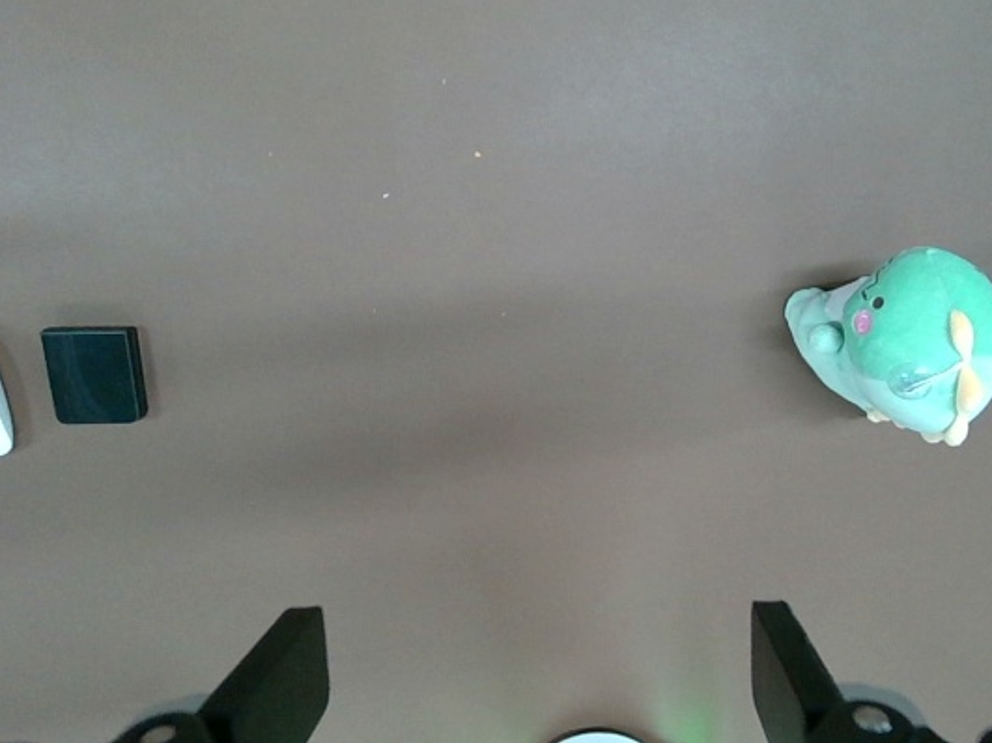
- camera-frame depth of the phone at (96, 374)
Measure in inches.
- 24.1 in
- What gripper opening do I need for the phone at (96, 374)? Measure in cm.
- 7.7 cm
